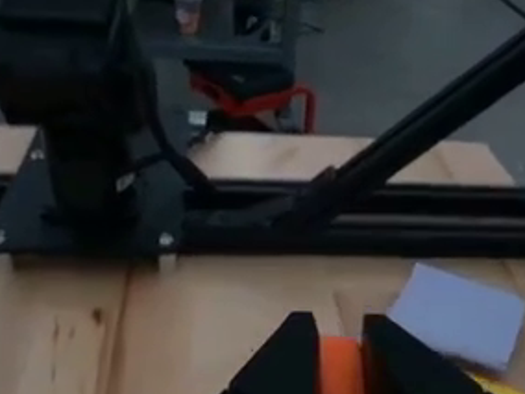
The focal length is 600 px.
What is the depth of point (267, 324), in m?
0.382
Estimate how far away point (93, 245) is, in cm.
39.4
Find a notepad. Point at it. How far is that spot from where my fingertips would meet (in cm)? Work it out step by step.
Where the fingertips would meet: at (342, 350), depth ~ 11.0 cm
Notepad: at (457, 309), depth ~ 38.4 cm
Ahead = object depth - fingertip depth = 38.4 - 11.0 = 27.4 cm
Right of the fingertips ~ 9.9 cm
Down from the fingertips ~ 2.2 cm
Straight-line distance = sqrt(ahead**2 + right**2 + down**2) = sqrt(27.4**2 + 9.9**2 + 2.2**2) = 29.2 cm
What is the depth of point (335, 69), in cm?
314.6
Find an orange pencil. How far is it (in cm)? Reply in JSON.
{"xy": [339, 393], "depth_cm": 9.5}
